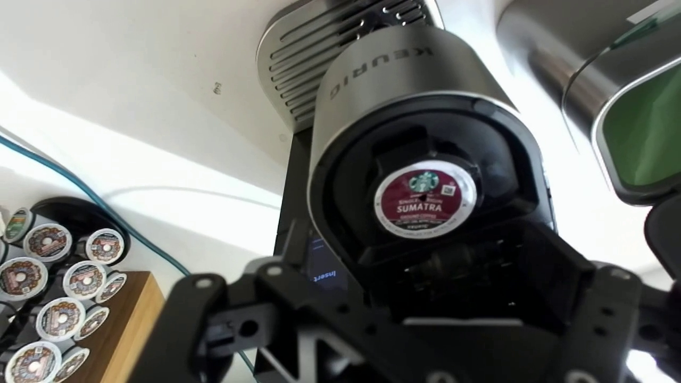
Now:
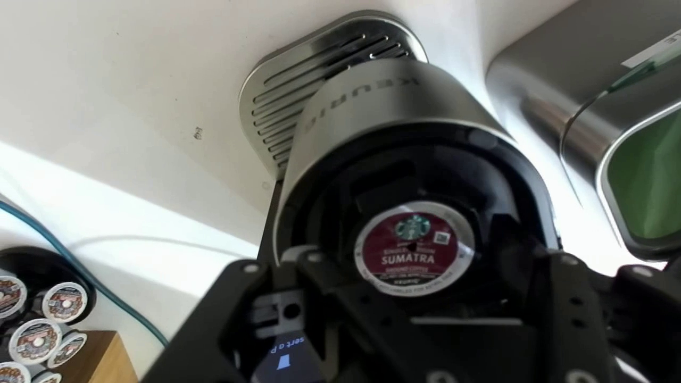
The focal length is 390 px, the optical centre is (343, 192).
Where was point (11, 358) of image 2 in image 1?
[66, 294]
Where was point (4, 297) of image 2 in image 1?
[53, 242]
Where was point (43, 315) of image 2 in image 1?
[88, 257]
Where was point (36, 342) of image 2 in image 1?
[85, 281]
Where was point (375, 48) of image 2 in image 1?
[388, 2]
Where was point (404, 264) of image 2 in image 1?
[416, 212]
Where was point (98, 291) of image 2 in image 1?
[132, 236]
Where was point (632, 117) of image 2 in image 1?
[630, 74]
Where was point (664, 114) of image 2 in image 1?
[659, 72]
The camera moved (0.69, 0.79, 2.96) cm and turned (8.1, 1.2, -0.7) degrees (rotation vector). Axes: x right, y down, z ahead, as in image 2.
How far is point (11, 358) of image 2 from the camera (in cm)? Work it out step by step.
In image 1: (66, 294)
Lens distortion: small
Without the rotation = (66, 294) rotated by (-8.1, -1.2, 0.7) degrees = (38, 354)
Disparity in x = 38 - 11 = 27 px
Pixels from centre = 38 - 343 = -305 px
Depth = (focal length * move right - pixels from centre * move ahead) / disparity = (390 * 0.69 - (-305) * 2.96) / 27 = (269.1 - (-902.8)) / 27 = 1171.9 / 27 = 43.4 cm
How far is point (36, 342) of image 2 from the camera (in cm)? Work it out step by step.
In image 1: (85, 281)
Lens distortion: small
Without the rotation = (85, 281) rotated by (-8.1, -1.2, 0.7) degrees = (60, 340)
Disparity in x = 60 - 36 = 24 px
Pixels from centre = 60 - 343 = -283 px
Depth = (focal length * move right - pixels from centre * move ahead) / disparity = (390 * 0.69 - (-283) * 2.96) / 24 = (269.1 - (-837.68)) / 24 = 1106.78 / 24 = 46.1 cm
